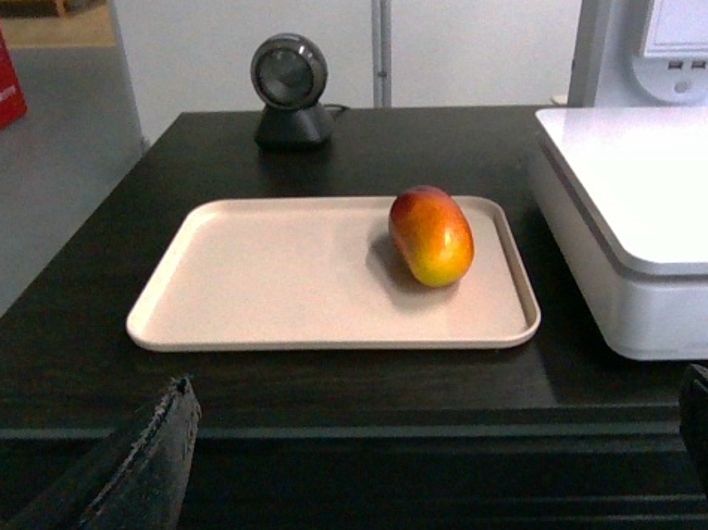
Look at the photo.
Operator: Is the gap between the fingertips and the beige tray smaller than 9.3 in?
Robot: Nope
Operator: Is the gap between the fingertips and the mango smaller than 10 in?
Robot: Nope
